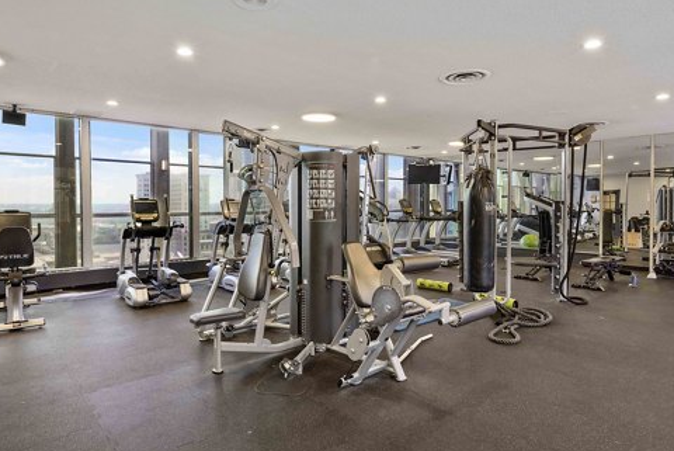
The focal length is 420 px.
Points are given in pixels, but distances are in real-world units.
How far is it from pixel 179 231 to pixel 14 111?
283 centimetres

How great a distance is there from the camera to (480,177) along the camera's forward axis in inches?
166

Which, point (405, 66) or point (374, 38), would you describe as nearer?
point (374, 38)

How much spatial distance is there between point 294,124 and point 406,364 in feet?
14.8

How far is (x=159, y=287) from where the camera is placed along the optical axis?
5676mm

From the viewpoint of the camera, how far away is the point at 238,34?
3.18m

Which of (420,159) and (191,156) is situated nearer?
(191,156)

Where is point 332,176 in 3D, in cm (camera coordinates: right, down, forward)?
(-4, -41, 344)

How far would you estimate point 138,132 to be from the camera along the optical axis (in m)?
6.99

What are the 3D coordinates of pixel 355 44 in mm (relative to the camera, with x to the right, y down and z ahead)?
(155, -1447, 3329)

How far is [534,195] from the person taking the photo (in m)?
5.68

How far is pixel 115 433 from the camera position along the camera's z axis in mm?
2382

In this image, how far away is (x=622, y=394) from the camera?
106 inches

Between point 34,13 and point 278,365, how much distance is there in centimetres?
302

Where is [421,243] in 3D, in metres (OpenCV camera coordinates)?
(2.18, 0.46, 10.58)

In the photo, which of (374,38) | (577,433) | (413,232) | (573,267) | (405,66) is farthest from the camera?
(413,232)

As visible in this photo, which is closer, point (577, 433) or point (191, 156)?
point (577, 433)

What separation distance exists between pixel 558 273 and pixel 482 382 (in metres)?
3.30

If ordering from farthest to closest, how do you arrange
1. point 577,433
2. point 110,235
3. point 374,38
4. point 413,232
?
point 413,232
point 110,235
point 374,38
point 577,433

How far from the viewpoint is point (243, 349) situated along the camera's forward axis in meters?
3.33

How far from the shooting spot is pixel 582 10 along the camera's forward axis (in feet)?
8.74

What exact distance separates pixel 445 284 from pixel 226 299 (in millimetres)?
3055

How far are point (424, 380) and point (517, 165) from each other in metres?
10.2
